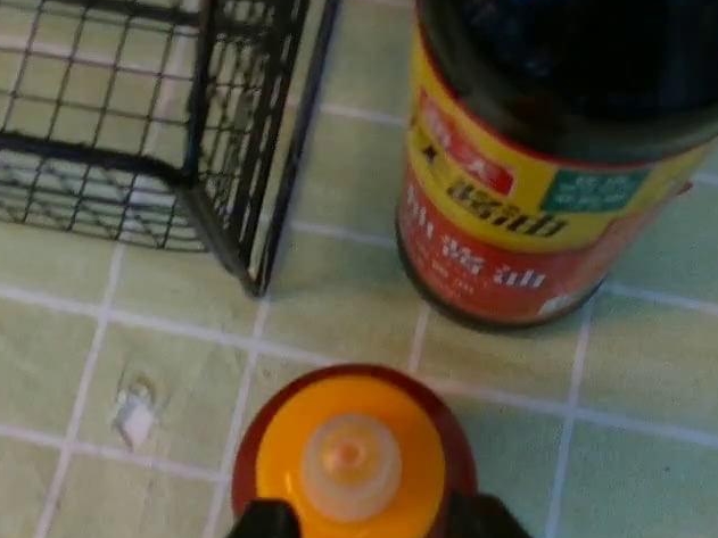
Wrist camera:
The depth at the spot at pixel (x=220, y=536) is 29.6cm.
The spot at pixel (x=420, y=307) has a depth from the camera of 31.4cm.
From the viewpoint of this photo, the spot at pixel (x=105, y=21) is 34.2cm away.
Seen from the camera, of the spot at pixel (x=636, y=121) and the spot at pixel (x=14, y=264) the further one is the spot at pixel (x=14, y=264).
Seen from the camera, the spot at pixel (x=525, y=470) lies at a depth of 30.1cm.
